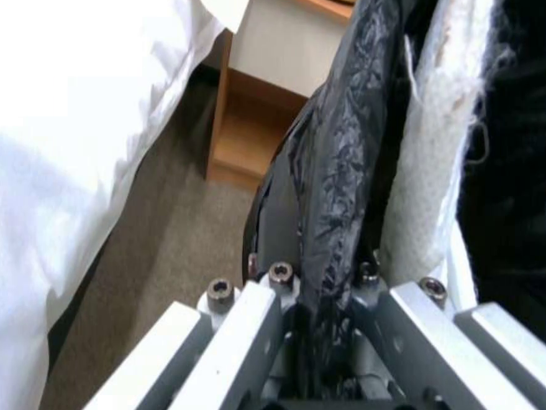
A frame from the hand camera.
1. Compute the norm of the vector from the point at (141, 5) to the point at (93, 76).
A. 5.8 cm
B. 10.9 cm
B
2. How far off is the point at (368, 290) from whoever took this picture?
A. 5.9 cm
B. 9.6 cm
B
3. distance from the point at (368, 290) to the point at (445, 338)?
2.8 cm
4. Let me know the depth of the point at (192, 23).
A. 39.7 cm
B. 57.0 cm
A
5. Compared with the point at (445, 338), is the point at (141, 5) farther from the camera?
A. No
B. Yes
B
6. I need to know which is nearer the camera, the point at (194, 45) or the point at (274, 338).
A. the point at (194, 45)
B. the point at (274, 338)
B
